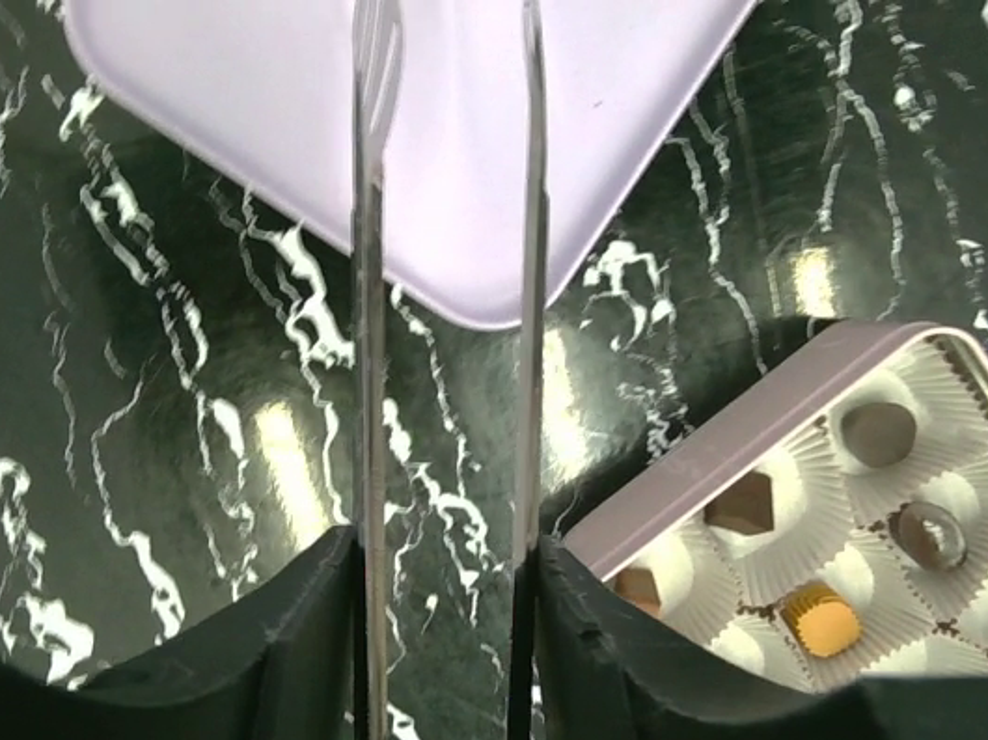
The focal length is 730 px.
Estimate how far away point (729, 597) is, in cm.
31.3
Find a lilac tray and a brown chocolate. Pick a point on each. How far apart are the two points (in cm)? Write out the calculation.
Lilac tray: pixel (243, 79), depth ≈ 28.5 cm
Brown chocolate: pixel (877, 429), depth ≈ 31.0 cm
Gap across the image ≈ 29.9 cm
Depth gap = 31.0 - 28.5 = 2.5 cm
Straight-line distance = √(gap across the image² + depth gap²) = √(29.9² + 2.5²) = 30.0 cm
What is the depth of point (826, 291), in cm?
31.6
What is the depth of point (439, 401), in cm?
32.0
